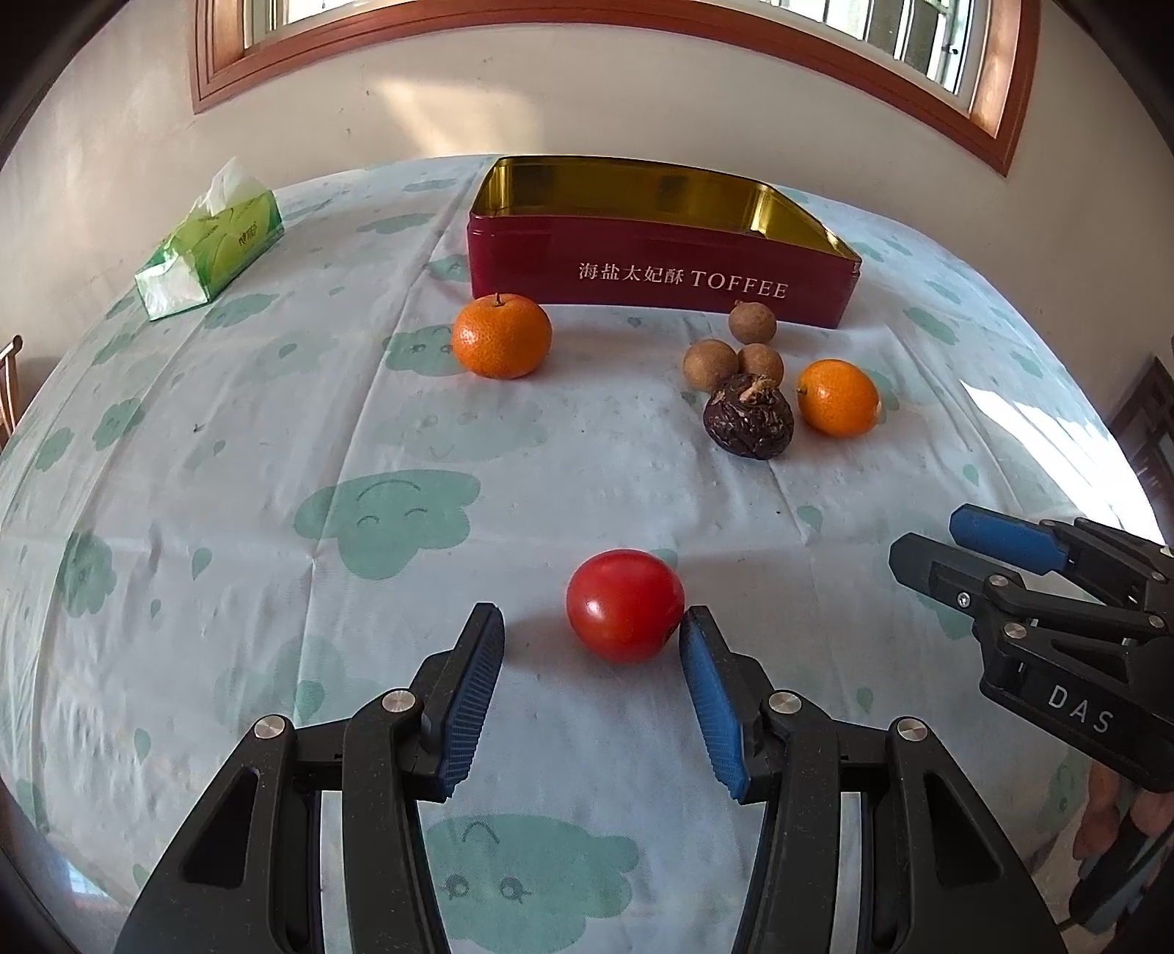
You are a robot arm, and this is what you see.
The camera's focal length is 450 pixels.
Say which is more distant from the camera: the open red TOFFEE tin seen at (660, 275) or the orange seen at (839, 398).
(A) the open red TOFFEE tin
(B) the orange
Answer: A
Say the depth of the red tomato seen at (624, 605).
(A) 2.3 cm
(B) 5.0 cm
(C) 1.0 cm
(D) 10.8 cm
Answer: D
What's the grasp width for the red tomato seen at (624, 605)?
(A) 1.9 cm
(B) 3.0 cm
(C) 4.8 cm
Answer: B
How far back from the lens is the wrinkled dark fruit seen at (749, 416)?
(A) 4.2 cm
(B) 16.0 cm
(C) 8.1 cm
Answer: B
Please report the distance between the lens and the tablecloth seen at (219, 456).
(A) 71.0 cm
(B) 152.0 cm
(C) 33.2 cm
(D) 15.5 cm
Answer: D
